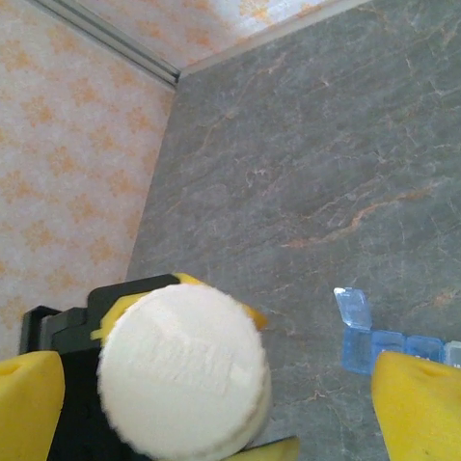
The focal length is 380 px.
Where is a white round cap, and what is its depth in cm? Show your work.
Location: (184, 376)
Endpoints: (97, 373), (269, 373)
Apparent size = 269 − 97 = 172 px
Actual size ≈ 4.2 cm
Depth = focal length × actual size ÷ apparent size = 380 × 4.2 ÷ 172 = 9.3 cm
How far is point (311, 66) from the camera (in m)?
0.501
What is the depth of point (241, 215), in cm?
52.6
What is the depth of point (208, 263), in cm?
55.1
